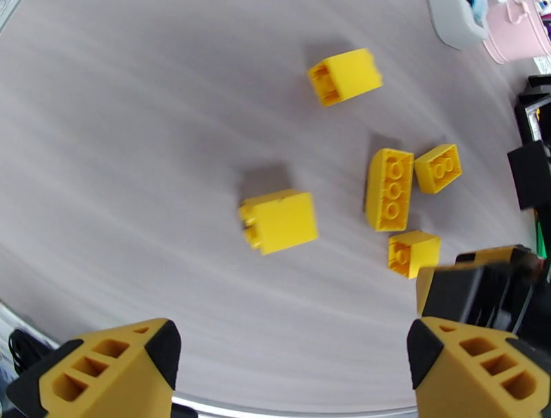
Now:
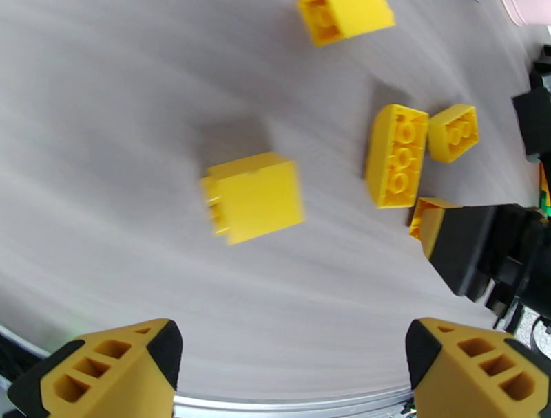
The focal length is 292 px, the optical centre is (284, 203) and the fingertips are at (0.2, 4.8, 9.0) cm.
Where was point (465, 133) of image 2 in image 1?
[448, 167]
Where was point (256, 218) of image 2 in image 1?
[282, 234]
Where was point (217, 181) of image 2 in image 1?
[252, 207]
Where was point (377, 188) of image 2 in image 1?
[375, 215]
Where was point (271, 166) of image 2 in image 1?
[294, 196]
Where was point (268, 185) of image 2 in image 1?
[292, 210]
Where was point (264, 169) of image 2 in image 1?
[289, 198]
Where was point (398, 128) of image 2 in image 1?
[389, 167]
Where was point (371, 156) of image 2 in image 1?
[369, 190]
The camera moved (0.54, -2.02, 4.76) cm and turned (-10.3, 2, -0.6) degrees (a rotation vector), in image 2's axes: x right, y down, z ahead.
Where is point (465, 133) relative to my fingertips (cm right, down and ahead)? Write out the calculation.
Same point in image 1: (448, 167)
Lens distortion: too large to triangulate
Depth by eye ≈ 19.1 cm
Right of the camera ≈ 14.4 cm
Down from the camera ≈ -5.6 cm
Offset = (right, down, depth) − fingertips = (14.4, -5.6, 19.1) − (0.2, 4.8, 9.0) = (14.2, -10.4, 10.1) cm
If I closed now, would that point be between the fingertips? no
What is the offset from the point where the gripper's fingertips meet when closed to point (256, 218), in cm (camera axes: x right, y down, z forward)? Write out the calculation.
Same point in image 1: (282, 234)
Lens distortion: small
With the camera's turn undone = (282, 234) rotated by (10.3, -2, 0.6) degrees = (272, 181)
Parallax in y = 181 − 218 = -37 px
Pixels from centre = 181 − 203 = -22 px
Depth = (focal length × move down − pixels from centre × move ahead) / parallax = (292 × (-2.02) − (-22) × 4.76) / (-37) = (-589.84 − (-104.72)) / (-37) = -485.12 / (-37) = 13.1 cm
Right of the camera = (x − centre x) × depth / focal length = (256 − 284) × 13.1 / 292 = -1.3 cm
Down from the camera = (y − centre y) × depth / focal length = (218 − 203) × 13.1 / 292 = 0.7 cm
Offset = (right, down, depth) − fingertips = (-1.3, 0.7, 13.1) − (0.2, 4.8, 9.0) = (-1.5, -4.1, 4.1) cm
If I closed now, would that point be between the fingertips? no
